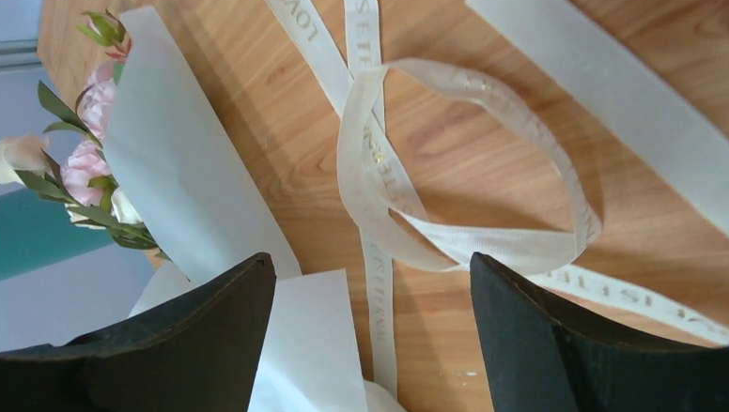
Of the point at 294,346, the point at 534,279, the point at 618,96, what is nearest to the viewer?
the point at 618,96

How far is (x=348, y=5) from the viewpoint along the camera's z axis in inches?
8.35

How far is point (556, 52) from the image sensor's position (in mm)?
158

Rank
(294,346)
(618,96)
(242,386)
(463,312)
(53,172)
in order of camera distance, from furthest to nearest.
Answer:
(53,172) > (463,312) > (294,346) > (618,96) > (242,386)

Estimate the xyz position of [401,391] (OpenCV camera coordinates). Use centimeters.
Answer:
(2.9, 14.7, 31.5)

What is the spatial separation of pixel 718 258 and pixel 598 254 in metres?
0.041

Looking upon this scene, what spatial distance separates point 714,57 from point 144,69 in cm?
31.5

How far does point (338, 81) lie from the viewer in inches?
9.41

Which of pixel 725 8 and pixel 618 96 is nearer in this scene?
pixel 725 8

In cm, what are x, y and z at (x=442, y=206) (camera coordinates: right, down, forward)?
(4.4, 0.0, 22.3)

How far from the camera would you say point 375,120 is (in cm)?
22.7

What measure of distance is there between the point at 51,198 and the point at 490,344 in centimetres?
37.5

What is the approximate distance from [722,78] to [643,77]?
2.2cm

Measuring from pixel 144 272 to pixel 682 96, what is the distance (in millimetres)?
726

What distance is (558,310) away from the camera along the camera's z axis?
3.37 inches

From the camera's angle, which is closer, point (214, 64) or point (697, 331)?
point (697, 331)

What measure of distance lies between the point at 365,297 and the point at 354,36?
0.179 metres

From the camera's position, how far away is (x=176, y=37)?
0.333m

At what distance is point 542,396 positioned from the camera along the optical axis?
8.2 cm

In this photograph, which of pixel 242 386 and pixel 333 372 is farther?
pixel 333 372

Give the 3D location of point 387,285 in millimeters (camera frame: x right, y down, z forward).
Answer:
(16, 55, 279)

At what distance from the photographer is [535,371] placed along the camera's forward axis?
0.282 feet

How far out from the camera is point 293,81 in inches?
10.34
